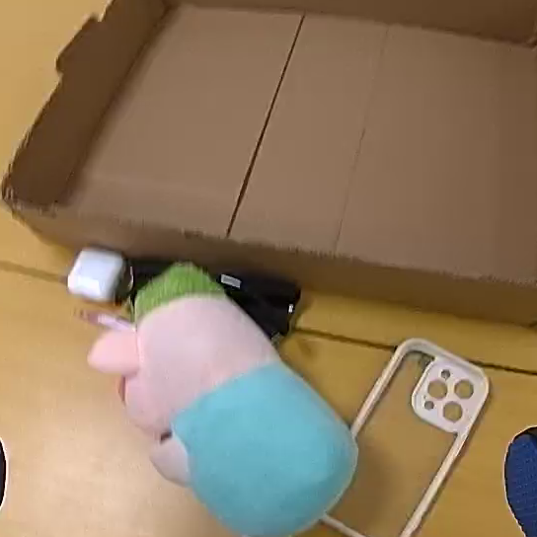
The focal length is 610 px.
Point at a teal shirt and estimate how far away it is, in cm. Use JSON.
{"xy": [271, 456], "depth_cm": 32.4}
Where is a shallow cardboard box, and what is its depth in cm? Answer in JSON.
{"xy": [343, 125], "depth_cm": 54.4}
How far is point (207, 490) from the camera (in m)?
0.335
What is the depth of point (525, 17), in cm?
55.2
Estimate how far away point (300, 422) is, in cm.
33.3
